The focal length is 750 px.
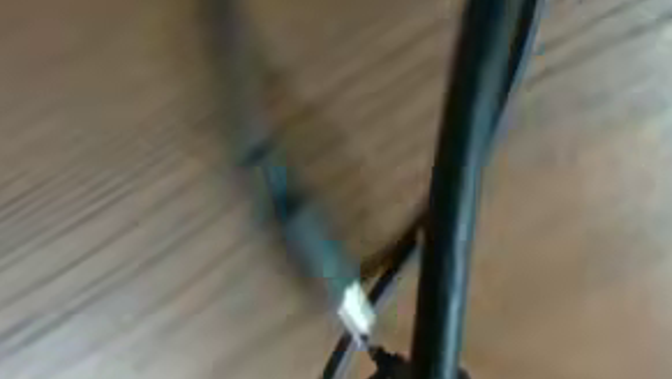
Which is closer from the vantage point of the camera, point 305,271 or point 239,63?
point 239,63

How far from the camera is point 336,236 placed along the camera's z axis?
0.589 feet

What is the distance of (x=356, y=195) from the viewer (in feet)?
0.573

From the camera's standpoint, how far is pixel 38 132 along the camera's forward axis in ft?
0.524

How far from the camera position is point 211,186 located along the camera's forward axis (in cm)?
17.0

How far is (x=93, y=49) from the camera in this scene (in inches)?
6.01

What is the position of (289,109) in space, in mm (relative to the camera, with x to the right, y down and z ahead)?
(-9, -17, 163)

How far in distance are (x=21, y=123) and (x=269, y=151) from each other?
0.049 meters

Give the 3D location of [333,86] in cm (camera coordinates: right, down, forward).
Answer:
(0.0, -2.2, 16.2)

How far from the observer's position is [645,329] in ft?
0.678

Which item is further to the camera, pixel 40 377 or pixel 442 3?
pixel 40 377

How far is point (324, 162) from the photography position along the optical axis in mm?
170

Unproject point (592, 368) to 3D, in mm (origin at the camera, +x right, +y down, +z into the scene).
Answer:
(74, 51, 211)

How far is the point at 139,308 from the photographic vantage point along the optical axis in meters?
0.182

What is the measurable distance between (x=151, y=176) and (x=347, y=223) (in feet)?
0.147

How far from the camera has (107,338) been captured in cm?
18.5

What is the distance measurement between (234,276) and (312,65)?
0.054 m

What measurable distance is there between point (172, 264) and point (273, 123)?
41 millimetres

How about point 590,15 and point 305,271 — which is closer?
point 590,15

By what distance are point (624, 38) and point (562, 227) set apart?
0.051m

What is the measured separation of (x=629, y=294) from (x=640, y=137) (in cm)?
4.8
